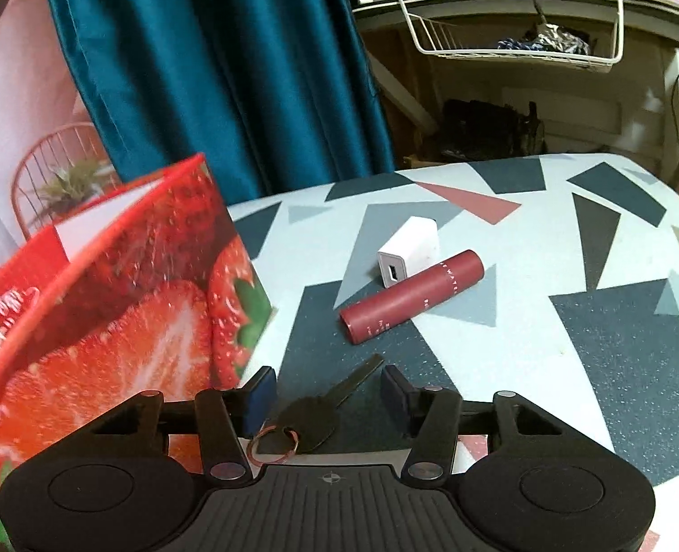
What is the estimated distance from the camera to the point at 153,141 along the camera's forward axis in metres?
0.433

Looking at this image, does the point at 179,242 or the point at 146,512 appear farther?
the point at 179,242

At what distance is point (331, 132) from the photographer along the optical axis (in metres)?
0.542

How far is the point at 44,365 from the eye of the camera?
0.082 meters

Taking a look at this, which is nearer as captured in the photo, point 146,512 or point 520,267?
point 146,512

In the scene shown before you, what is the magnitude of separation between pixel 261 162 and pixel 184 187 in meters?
0.357

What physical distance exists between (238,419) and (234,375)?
0.121m

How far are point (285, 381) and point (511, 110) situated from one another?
2.953 feet

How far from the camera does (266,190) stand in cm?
51.9

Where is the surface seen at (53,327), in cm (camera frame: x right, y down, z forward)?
(-10.4, 1.7, 8.8)

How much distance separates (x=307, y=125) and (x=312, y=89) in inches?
3.60

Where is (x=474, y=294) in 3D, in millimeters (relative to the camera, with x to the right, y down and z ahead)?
(93, 12, 219)

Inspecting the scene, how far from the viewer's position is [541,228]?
259mm

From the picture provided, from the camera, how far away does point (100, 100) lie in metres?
0.362

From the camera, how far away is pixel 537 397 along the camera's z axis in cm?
14.8

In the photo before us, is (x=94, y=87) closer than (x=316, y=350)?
No

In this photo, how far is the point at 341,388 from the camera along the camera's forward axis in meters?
0.188
